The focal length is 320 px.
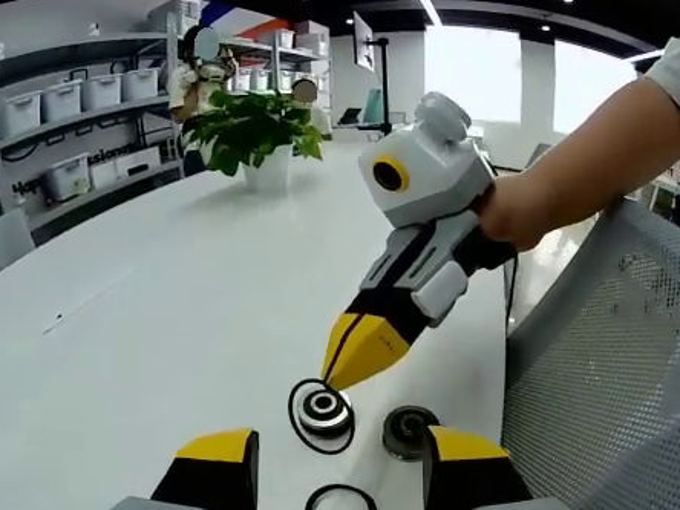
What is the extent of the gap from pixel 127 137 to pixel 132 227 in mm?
2244

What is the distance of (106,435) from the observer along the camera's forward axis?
0.667ft

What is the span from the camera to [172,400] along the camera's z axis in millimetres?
250

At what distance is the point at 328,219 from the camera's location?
636 millimetres

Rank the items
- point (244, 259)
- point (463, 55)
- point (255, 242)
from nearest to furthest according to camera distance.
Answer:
point (244, 259) < point (255, 242) < point (463, 55)

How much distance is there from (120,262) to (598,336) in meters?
0.73

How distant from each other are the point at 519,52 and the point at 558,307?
5.55m

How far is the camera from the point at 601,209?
21.8 cm

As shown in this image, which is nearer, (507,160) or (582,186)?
(582,186)

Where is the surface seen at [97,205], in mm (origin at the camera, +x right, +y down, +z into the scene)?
(-1883, -425, 1986)

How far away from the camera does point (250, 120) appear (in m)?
0.77

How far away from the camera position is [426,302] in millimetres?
166

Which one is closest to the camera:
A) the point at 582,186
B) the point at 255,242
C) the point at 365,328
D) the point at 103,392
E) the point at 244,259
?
the point at 365,328

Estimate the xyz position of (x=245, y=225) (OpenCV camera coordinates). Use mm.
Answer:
(-192, -61, 644)

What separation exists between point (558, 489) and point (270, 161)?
87.7cm

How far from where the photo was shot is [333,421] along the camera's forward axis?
21.2 centimetres

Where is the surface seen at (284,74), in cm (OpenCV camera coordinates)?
(-69.0, -219.5, 345.8)

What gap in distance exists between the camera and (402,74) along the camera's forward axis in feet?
15.17

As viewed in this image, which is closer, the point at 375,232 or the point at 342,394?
the point at 342,394

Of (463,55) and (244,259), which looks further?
(463,55)

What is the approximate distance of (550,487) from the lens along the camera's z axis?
0.15 meters

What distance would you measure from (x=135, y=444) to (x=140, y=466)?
2.4 cm

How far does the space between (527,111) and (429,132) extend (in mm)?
5378
